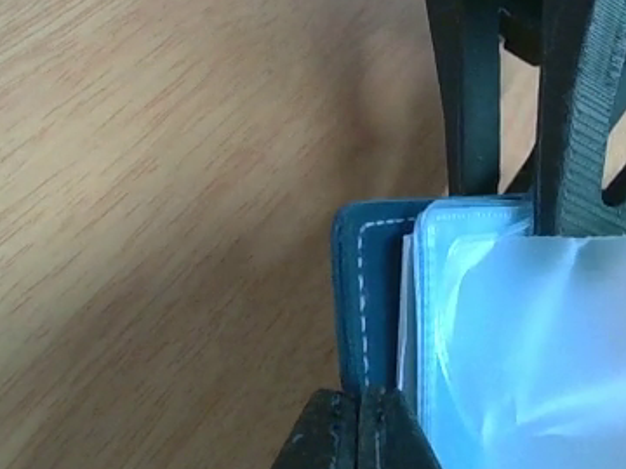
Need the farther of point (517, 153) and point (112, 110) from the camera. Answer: Point (517, 153)
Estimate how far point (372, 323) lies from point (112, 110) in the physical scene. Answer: Roughly 98 mm
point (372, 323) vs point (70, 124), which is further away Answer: Point (70, 124)
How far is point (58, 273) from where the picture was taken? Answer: Roughly 146 mm
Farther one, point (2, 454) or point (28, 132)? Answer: Point (28, 132)
